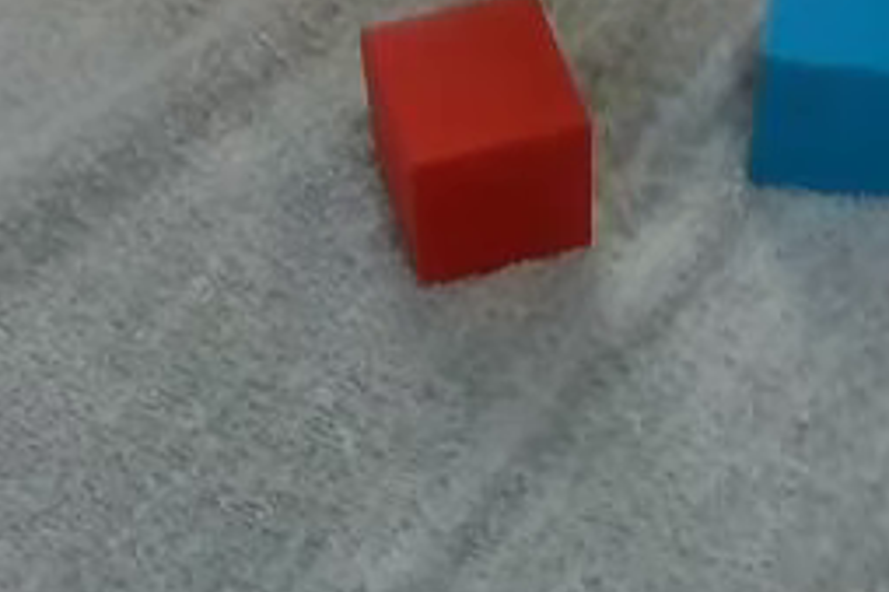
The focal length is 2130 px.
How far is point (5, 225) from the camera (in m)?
0.456
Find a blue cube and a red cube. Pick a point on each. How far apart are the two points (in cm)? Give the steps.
Blue cube: at (859, 26), depth ≈ 43.7 cm
Red cube: at (470, 89), depth ≈ 43.0 cm
Gap in the image plane ≈ 8.0 cm
Depth gap = 43.7 - 43.0 = 0.7 cm
Distance = √(gap in the image plane² + depth gap²) = √(8.0² + 0.7²) = 8.0 cm
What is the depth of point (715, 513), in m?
0.421
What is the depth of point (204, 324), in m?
0.445
